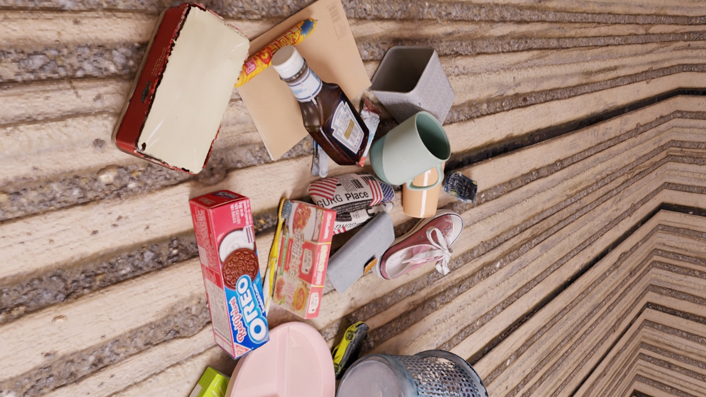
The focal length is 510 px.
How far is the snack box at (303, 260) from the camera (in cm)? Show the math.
Edge pixels: (312, 204), (293, 314)
Real size ≈ 15.6 cm
Size in pixels = √((312 − 293)² + (314 − 204)²) = 112 px
Distance = focal length × real size ÷ size in pixels = 510 × 15.6 ÷ 112 = 71.0 cm
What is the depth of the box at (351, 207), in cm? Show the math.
Edge pixels: (308, 189), (392, 207)
Real size ≈ 13.4 cm
Size in pixels = √((392 − 308)² + (207 − 189)²) = 86 px
Distance = focal length × real size ÷ size in pixels = 510 × 13.4 ÷ 86 = 79.5 cm
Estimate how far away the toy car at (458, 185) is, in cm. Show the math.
Edge pixels: (444, 178), (476, 195)
Real size ≈ 7.2 cm
Size in pixels = √((476 − 444)² + (195 − 178)²) = 36 px
Distance = focal length × real size ÷ size in pixels = 510 × 7.2 ÷ 36 = 102.0 cm
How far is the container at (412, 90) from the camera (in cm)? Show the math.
Edge pixels: (369, 89), (453, 90)
Real size ≈ 13.4 cm
Size in pixels = √((453 − 369)² + (90 − 89)²) = 84 px
Distance = focal length × real size ÷ size in pixels = 510 × 13.4 ÷ 84 = 81.4 cm
